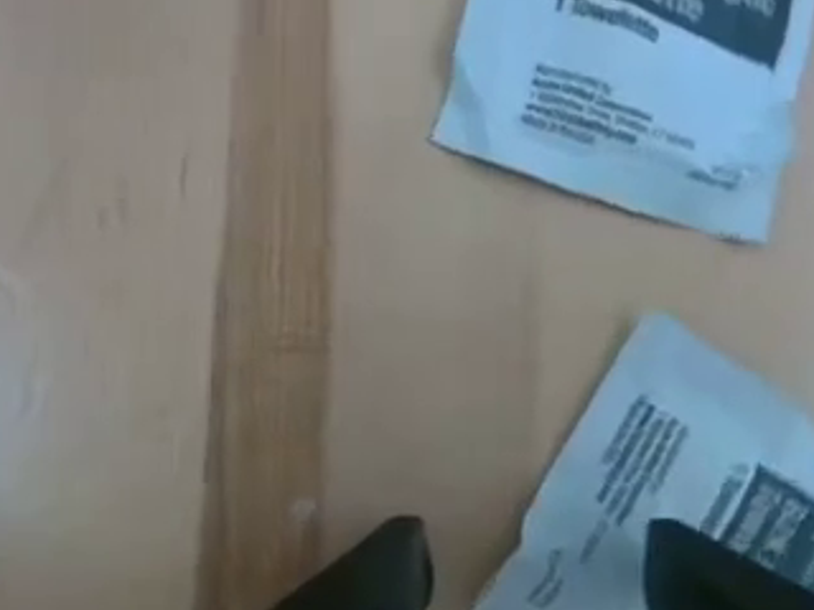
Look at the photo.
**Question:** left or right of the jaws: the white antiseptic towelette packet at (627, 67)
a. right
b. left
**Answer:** a. right

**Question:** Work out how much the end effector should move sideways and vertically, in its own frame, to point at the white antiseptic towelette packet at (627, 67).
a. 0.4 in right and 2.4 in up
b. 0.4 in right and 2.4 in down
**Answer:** a. 0.4 in right and 2.4 in up

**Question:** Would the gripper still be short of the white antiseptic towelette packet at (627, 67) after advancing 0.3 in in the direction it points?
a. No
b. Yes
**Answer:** b. Yes

